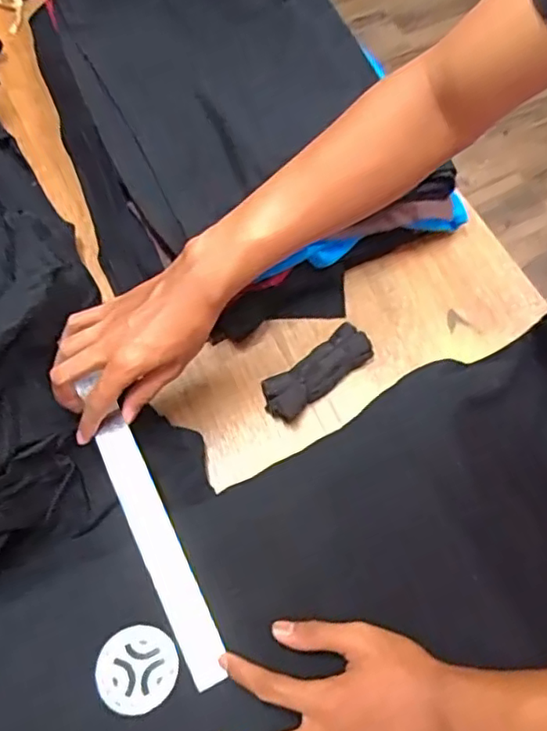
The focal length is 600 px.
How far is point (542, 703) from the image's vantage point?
0.357 meters

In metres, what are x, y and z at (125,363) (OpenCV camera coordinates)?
(-0.117, -0.002, 0.492)

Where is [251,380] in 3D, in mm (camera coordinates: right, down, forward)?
(-22, 17, 665)

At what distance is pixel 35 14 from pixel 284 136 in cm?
41.6

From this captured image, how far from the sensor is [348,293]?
2.294 ft

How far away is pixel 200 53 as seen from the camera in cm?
77.9

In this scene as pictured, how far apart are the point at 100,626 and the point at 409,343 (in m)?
0.418

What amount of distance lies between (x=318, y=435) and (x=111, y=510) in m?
0.219

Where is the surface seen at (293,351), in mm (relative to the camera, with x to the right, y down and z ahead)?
(23, -15, 677)

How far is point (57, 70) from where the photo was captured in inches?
32.62

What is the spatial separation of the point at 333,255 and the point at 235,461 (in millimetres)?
248

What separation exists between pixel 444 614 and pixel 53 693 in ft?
1.372

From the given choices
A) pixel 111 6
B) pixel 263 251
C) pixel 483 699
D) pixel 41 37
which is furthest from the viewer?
pixel 41 37

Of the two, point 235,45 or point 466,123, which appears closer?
point 466,123

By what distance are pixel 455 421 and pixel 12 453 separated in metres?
0.426

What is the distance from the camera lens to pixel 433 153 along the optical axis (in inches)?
17.73

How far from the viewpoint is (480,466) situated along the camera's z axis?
0.656 meters

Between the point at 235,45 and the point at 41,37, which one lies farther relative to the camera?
the point at 41,37

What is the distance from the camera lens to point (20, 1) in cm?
87.1

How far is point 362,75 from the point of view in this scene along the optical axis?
2.571 ft

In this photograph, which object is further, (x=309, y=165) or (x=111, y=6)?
(x=111, y=6)

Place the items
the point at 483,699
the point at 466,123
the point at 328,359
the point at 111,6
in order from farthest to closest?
the point at 111,6, the point at 328,359, the point at 466,123, the point at 483,699

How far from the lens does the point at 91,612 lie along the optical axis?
48.5 cm
